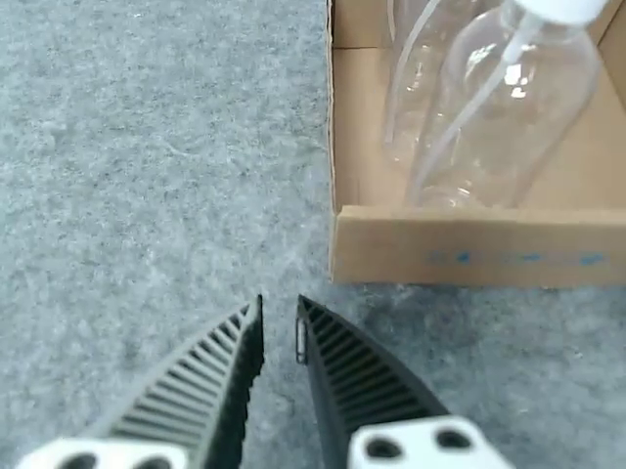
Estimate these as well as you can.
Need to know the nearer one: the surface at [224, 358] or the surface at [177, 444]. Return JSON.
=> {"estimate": "surface at [177, 444]"}
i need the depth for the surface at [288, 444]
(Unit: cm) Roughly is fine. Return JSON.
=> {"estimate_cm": 16}
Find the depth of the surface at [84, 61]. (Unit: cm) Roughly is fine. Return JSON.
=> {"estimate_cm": 24}
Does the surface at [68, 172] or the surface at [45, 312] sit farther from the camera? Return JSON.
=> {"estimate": "surface at [68, 172]"}
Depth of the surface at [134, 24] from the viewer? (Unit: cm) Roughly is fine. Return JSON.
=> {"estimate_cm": 25}
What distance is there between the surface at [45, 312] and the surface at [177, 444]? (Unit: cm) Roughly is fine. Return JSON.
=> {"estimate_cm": 13}
